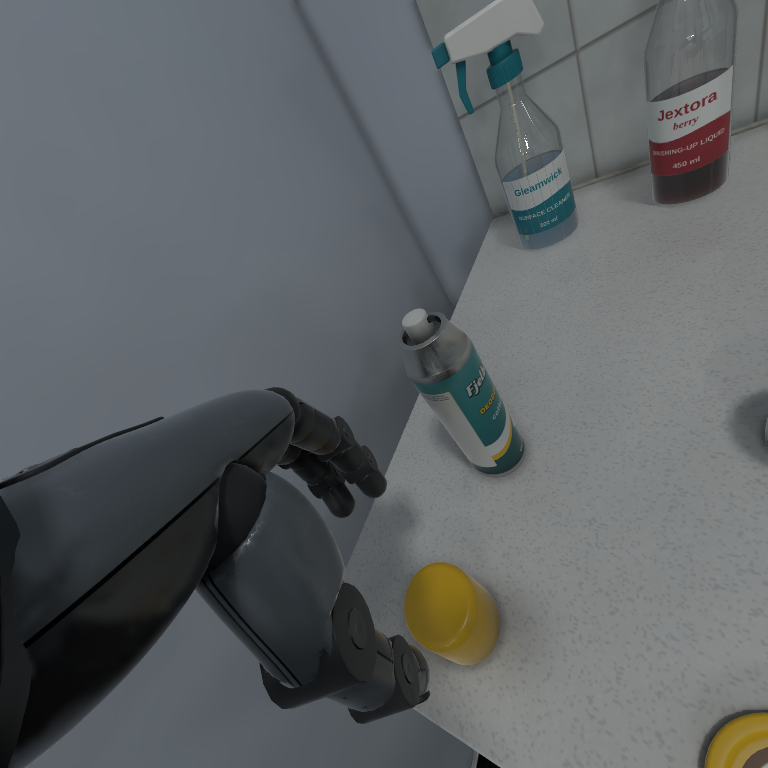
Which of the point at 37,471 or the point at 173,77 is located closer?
the point at 37,471

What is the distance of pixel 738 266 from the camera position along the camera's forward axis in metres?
0.290

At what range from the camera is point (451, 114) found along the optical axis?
49.8cm

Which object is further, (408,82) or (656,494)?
(408,82)

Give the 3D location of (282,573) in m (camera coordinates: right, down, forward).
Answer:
(-0.022, 0.042, 0.077)

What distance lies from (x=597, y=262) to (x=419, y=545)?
346 millimetres

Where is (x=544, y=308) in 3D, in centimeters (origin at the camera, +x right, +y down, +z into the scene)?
(17.3, -8.1, 37.8)

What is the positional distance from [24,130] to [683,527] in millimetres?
525

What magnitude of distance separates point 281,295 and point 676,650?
17.62 inches

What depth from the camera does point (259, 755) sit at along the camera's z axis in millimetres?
392

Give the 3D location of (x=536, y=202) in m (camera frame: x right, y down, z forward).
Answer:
(0.177, -0.210, 0.407)

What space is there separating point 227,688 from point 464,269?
2.331ft

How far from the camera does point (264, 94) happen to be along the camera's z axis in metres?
0.426

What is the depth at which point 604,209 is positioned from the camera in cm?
43.6

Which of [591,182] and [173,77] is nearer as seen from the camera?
[173,77]

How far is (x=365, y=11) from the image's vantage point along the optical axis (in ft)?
1.465

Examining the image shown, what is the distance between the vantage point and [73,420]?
28.1 centimetres

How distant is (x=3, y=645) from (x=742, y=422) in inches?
12.67

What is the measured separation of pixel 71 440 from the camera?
279mm

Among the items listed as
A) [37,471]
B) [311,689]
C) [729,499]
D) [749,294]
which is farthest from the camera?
[749,294]

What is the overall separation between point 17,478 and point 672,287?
16.42 inches

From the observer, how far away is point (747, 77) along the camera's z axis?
36.5 cm

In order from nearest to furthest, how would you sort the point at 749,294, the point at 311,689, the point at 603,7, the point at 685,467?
1. the point at 311,689
2. the point at 685,467
3. the point at 749,294
4. the point at 603,7
